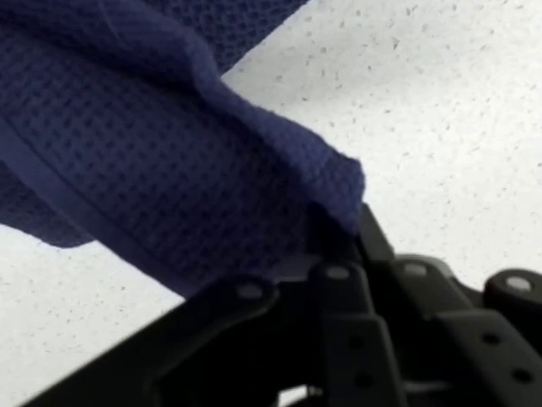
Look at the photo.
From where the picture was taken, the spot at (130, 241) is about 17 cm away.
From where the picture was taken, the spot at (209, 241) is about 17 cm away.
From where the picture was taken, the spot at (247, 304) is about 12 cm away.
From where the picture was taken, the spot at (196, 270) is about 17 cm away.
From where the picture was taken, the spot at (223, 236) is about 17 cm away.
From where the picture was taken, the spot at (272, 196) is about 17 cm away.
